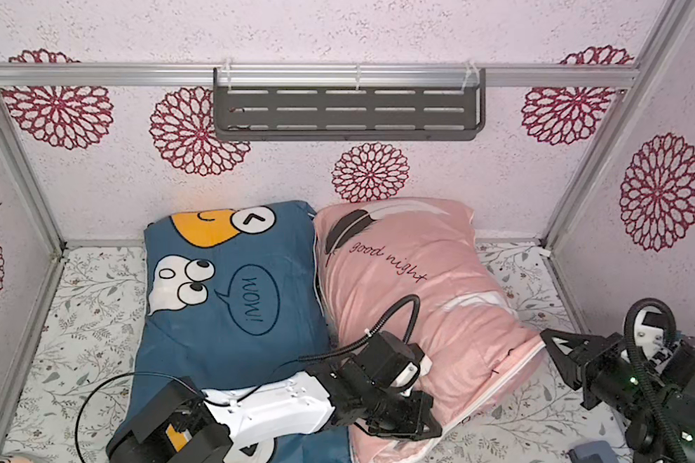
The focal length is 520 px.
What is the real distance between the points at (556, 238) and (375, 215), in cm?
48.0
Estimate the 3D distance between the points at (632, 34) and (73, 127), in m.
1.045
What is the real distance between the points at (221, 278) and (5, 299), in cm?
43.9
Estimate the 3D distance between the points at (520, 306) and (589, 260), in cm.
21.8
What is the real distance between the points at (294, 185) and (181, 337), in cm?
43.4
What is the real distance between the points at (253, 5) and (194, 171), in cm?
37.3
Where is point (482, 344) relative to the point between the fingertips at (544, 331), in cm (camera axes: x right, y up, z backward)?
-6.5, -2.5, -5.8
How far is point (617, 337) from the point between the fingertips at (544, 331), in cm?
11.0
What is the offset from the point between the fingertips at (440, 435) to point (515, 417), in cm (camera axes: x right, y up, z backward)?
18.1, -0.4, -13.7
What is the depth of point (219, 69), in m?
0.925
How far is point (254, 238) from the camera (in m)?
1.129
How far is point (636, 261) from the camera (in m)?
1.006
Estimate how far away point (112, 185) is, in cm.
114.6
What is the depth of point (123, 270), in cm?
118.9
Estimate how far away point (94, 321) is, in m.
1.100
